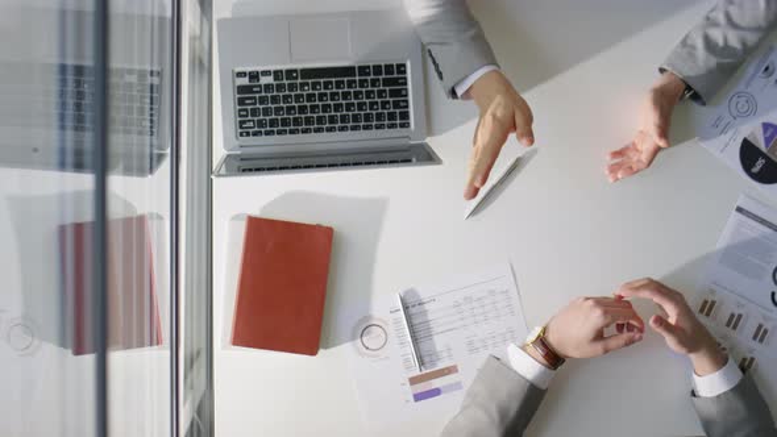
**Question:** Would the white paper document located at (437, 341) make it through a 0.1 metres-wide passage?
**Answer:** No

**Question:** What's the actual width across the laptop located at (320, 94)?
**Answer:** Roughly 0.32 metres

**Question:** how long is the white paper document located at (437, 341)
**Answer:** Roughly 0.31 metres

